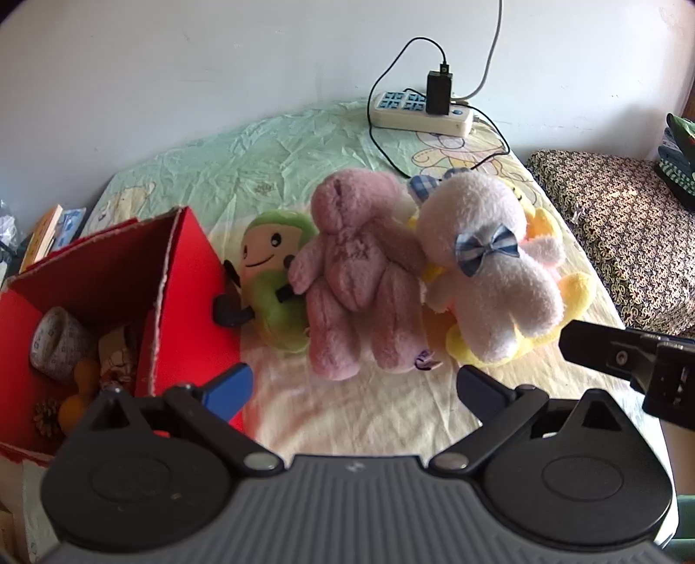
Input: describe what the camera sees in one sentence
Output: A gripper is over a cloth-covered surface with several plush toys in the middle, an open red box holding small items on the left, and a power strip with a black plug near the wall.
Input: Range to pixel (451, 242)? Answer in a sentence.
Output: The depth is 19.0 cm.
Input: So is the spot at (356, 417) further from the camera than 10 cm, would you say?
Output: yes
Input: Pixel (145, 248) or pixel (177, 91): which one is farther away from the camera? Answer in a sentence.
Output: Pixel (177, 91) is further away.
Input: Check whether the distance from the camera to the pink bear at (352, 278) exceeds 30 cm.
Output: no
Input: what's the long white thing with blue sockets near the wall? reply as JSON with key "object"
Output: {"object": "power strip"}
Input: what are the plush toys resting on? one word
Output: Table
